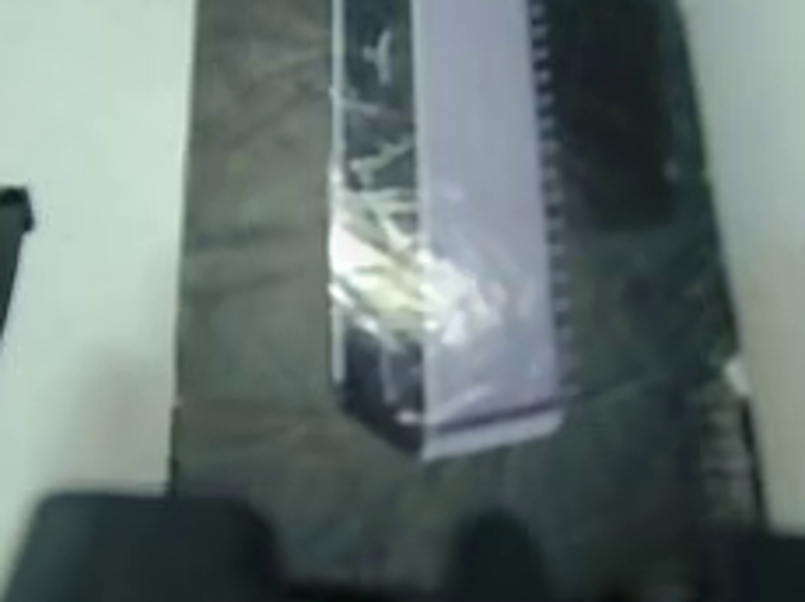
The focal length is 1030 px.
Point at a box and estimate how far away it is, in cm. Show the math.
Position in the image: (453, 299)
Edges: (186, 198), (696, 128)
Span in the image = √((696 − 186)² + (198 − 128)²) = 515 px
Real span ≈ 5.2 cm
Depth = focal length × real span ÷ span in the image = 1030 × 5.2 ÷ 515 = 10.4 cm
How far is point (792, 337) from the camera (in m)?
0.125
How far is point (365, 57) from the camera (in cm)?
11.2
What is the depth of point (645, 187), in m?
0.102
